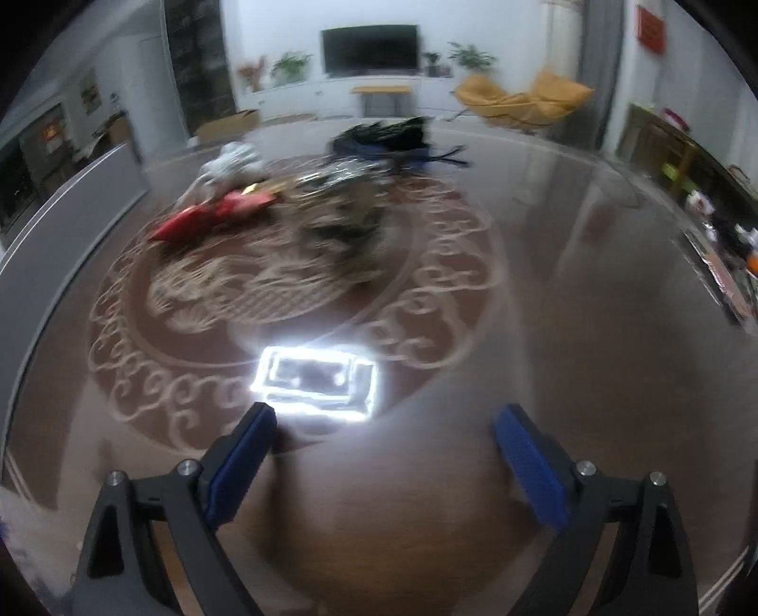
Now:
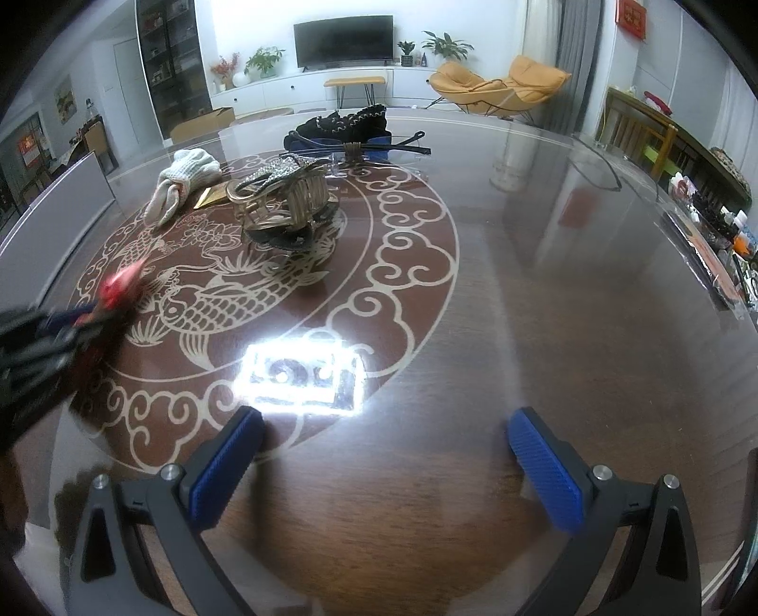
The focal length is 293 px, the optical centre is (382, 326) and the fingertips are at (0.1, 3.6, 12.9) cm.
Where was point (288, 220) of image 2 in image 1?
[344, 220]
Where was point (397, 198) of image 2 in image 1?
[439, 207]
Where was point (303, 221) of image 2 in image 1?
[359, 225]
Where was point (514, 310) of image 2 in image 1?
[535, 317]
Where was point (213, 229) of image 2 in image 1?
[260, 224]
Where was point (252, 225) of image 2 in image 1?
[304, 223]
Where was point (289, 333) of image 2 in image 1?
[345, 326]
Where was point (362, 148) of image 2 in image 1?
[405, 159]
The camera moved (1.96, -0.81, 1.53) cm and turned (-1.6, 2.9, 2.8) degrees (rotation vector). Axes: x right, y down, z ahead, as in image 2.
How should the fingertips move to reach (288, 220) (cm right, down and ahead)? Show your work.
Same point in image 1: (344, 220)
Lens distortion: too large to triangulate
Depth by eye ≈ 15.8 cm
Right of the camera ≈ -5.6 cm
Down from the camera ≈ -6.3 cm
Offset = (right, down, depth) - fingertips = (-5.6, -6.3, 15.8) - (0.1, 3.6, 12.9) = (-5.7, -9.9, 2.9) cm
Would closing now pinch that exact spot? no
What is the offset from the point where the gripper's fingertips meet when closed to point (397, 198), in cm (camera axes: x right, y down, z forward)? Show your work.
Same point in image 1: (439, 207)
Lens distortion: too large to triangulate
Depth by eye ≈ 22.4 cm
Right of the camera ≈ 1.3 cm
Down from the camera ≈ -10.6 cm
Offset = (right, down, depth) - fingertips = (1.3, -10.6, 22.4) - (0.1, 3.6, 12.9) = (1.2, -14.2, 9.5) cm
Would closing now pinch that exact spot? no
